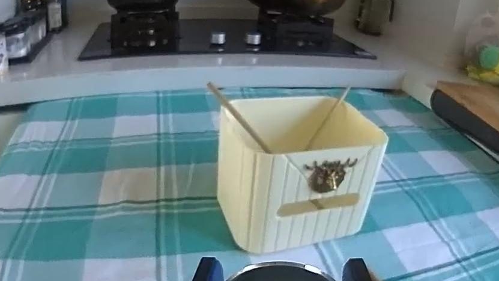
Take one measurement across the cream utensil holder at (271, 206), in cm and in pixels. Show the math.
Real size ≈ 17.8 cm
Edges: (299, 97), (305, 245)
Size in pixels = sqrt((305 - 299)^2 + (245 - 97)^2) = 148 px
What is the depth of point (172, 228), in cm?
40.6
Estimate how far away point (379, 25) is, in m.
1.27
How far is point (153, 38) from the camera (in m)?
0.85
